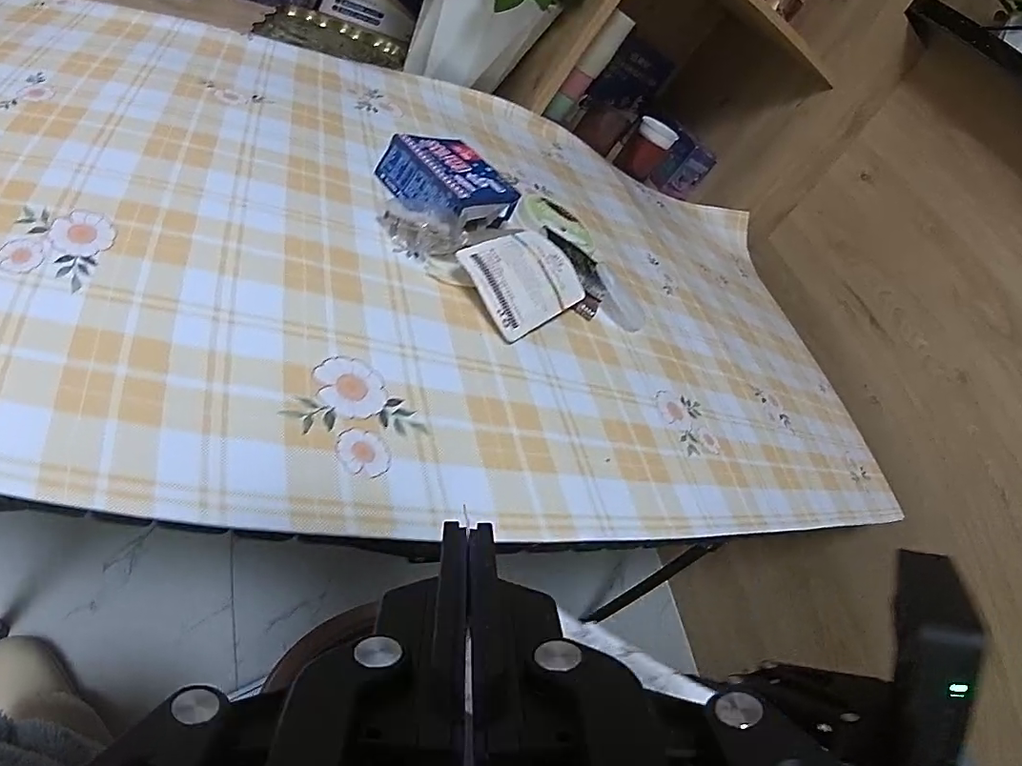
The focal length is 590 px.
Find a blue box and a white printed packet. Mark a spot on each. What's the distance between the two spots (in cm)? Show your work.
Blue box: at (444, 178), depth ≈ 41.3 cm
White printed packet: at (525, 283), depth ≈ 40.6 cm
Difference in the image plane ≈ 9.9 cm
Depth difference = 41.3 − 40.6 = 0.7 cm
Total distance = √(difference in the image plane² + depth difference²) = √(9.9² + 0.7²) = 9.9 cm
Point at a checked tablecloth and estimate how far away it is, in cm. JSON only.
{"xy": [134, 326], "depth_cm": 24.7}
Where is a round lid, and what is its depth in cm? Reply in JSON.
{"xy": [559, 221], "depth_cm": 52.0}
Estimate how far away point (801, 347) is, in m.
0.77
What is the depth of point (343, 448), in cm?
26.8
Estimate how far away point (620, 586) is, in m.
0.98
